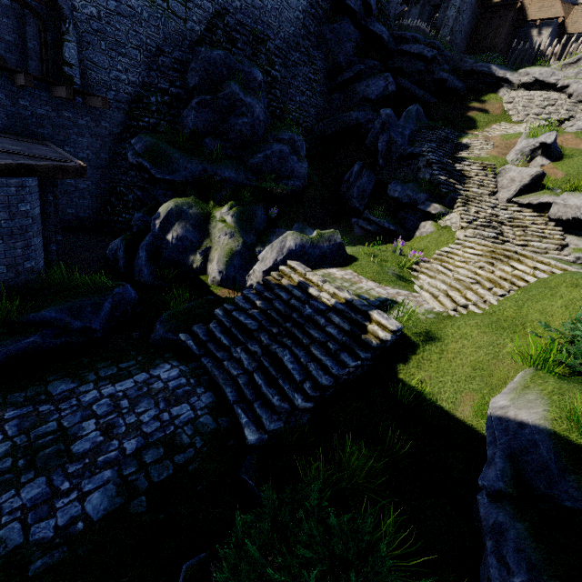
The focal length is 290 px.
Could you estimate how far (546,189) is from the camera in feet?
44.0

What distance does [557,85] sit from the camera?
2134 centimetres

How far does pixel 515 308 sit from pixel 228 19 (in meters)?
20.3

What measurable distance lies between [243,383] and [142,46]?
17527mm

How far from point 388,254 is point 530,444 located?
29.1ft

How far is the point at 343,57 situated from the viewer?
849 inches

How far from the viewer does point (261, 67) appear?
18.5 meters

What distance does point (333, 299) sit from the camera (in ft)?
24.8

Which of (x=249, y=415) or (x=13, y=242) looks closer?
(x=249, y=415)

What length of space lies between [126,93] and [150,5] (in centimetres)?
411

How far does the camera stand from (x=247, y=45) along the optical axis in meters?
17.5

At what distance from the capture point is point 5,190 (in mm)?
6656

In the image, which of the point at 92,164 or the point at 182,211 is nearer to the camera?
the point at 182,211

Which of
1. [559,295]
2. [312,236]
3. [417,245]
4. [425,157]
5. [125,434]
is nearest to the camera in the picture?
[125,434]

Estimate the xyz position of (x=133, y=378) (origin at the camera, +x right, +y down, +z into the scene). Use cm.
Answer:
(-337, 187, 621)

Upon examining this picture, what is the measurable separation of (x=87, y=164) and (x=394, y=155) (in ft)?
58.3

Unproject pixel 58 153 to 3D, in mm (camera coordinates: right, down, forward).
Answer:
(-8309, -4927, 10406)

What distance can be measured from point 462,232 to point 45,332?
14.3 metres

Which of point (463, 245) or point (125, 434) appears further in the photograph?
point (463, 245)

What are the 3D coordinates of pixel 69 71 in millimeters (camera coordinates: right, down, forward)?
(-9839, -9758, 12930)

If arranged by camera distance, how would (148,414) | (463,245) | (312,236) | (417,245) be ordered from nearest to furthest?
(148,414)
(312,236)
(463,245)
(417,245)

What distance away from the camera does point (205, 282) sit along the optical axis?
1166 cm

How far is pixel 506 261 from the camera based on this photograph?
9633 millimetres
